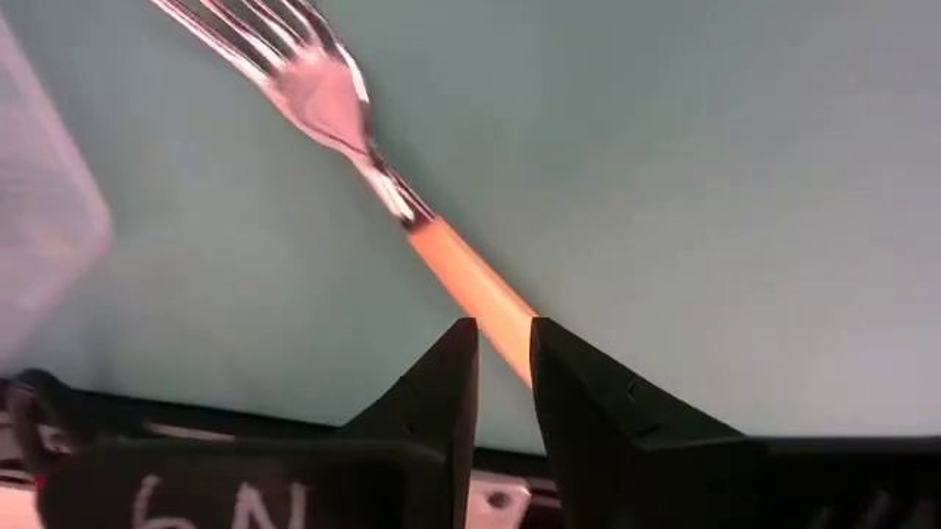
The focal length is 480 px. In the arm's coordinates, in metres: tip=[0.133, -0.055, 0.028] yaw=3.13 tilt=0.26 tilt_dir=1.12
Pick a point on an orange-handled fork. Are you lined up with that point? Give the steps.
Orange-handled fork: at (443, 256)
Spot straight below the gripper: (519, 247)
Offset right in the image ≈ -0.022 m
Offset up in the image ≈ -0.002 m
Image right, in the arm's axes = (cos(yaw), sin(yaw)) = (cos(3.13), sin(3.13)) = (-1.000, 0.012)
Image up, in the arm's axes = (-sin(yaw), cos(yaw)) = (-0.012, -1.000)
Move = offset right * image right + offset up * image up = -0.022 * (-1.000, 0.012) + (-0.002) * (-0.012, -1.000) = (0.022, 0.002) m
Target = tip + move = (0.133, -0.055) + (0.022, 0.002) = (0.155, -0.053) m
Length of the move = sqrt(0.022^2 + 0.002^2) = 0.022 m
Lined up (within 0.02 m)? 0.022 >= 0.02, so no
